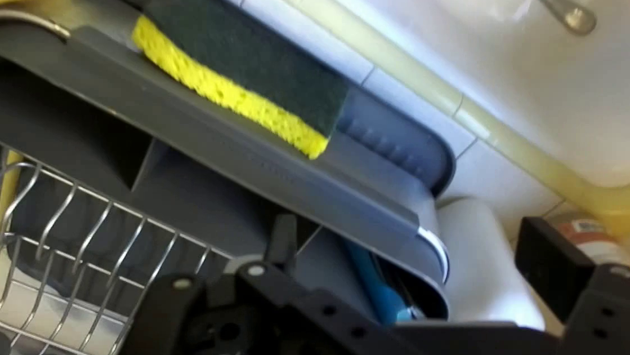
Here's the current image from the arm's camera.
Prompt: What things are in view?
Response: Sponge, grey caddy, wire rack, tiles, sink, white object, blue object, gripper.

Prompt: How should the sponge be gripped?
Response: Gently, by its long sides.

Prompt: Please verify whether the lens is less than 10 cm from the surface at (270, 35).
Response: no

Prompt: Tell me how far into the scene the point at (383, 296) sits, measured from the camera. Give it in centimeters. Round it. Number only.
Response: 25

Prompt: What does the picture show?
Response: A yellow and dark green sponge rests on a grey caddy attached to a wire dish rack, beside a white sink with a tiled edge.

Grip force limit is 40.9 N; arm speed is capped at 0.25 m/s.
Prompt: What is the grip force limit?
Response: 40.9 N

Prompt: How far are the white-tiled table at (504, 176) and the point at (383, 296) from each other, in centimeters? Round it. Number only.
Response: 18

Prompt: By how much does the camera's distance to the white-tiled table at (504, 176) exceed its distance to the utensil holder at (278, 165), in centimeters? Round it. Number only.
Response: 14

